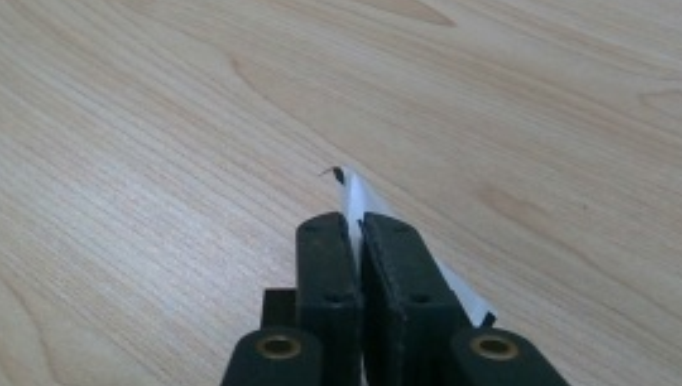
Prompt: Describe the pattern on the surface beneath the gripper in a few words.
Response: Light wood grain

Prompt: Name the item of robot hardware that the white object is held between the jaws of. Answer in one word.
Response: Gripper

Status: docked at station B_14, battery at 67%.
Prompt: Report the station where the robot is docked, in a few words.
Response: Station B_14

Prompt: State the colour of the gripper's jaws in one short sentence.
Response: The gripper's jaws are black.

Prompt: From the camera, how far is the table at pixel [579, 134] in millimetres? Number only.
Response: 174

